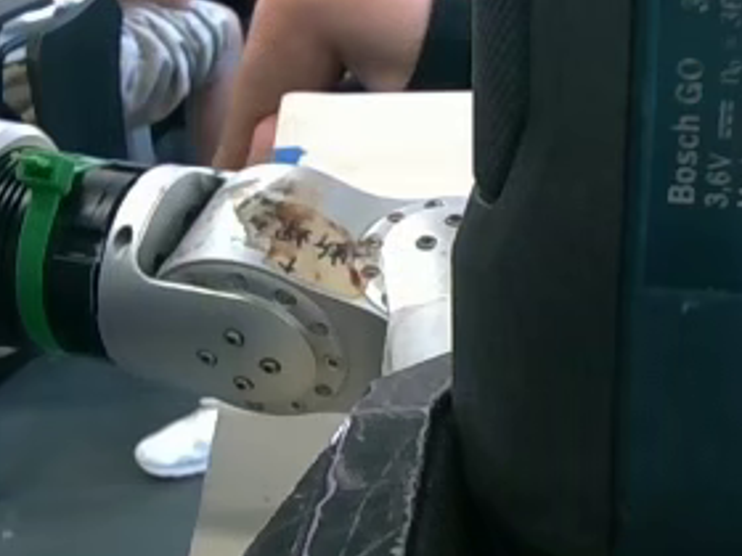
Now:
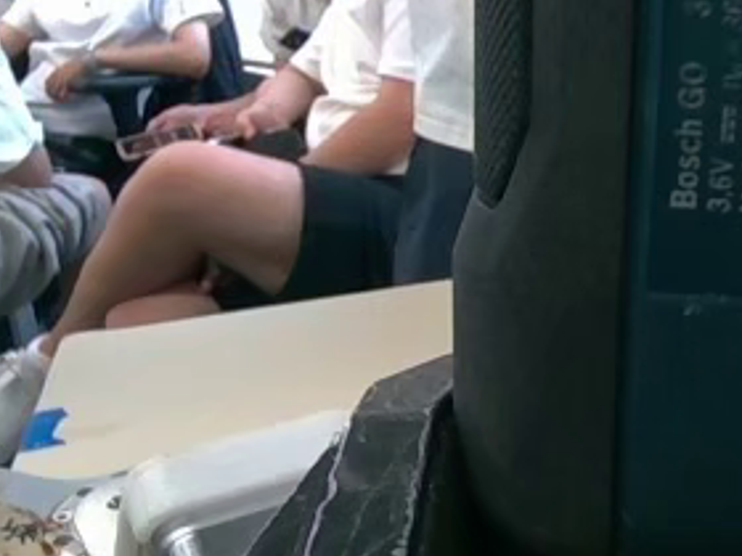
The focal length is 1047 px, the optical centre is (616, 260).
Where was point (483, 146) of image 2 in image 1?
on the gripper
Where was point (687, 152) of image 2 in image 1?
moved
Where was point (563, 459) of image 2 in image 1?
on the gripper
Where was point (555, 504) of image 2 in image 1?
on the gripper
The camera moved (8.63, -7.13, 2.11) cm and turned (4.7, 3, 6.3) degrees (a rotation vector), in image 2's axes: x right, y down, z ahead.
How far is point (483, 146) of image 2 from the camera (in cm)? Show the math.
In image 1: it moves with the camera, so can't triangulate
Depth ≈ 6.8 cm
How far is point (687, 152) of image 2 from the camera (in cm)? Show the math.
In image 1: it moved, so can't triangulate
Depth ≈ 6.1 cm
